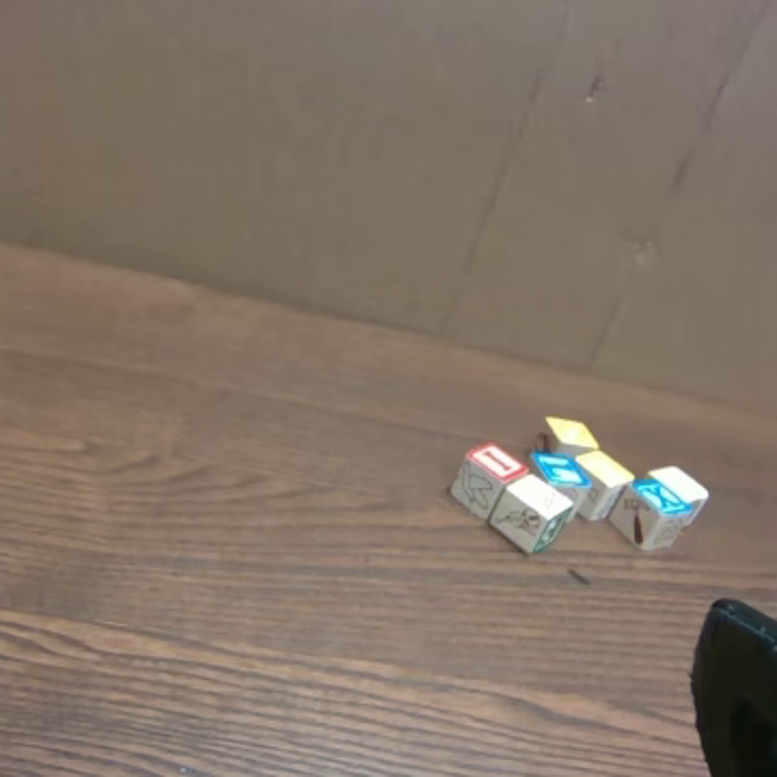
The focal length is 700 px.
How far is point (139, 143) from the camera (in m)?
0.566
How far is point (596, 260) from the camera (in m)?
0.610
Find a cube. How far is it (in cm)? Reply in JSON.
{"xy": [609, 475], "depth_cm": 43.8}
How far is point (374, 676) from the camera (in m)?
0.302
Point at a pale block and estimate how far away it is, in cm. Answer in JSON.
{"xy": [683, 484], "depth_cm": 45.2}
